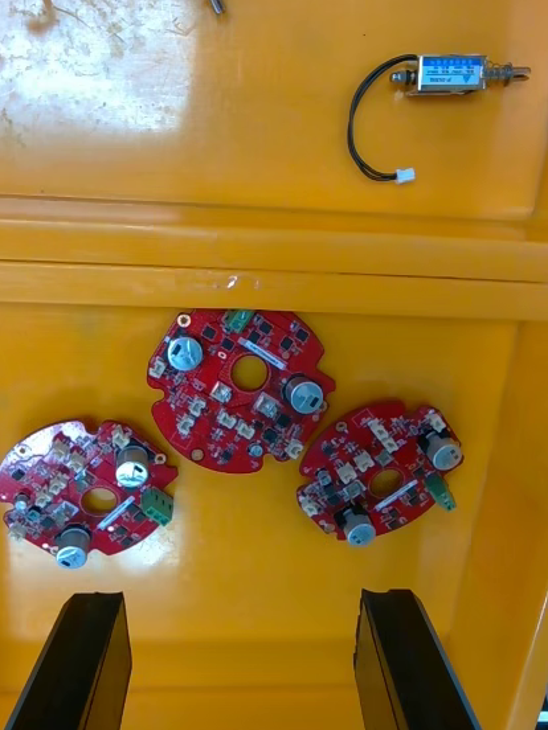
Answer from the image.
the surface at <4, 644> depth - 31.5 centimeters
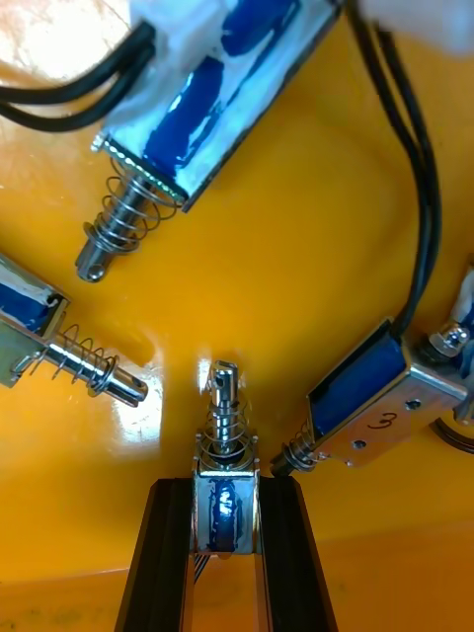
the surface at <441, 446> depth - 10.0 centimeters
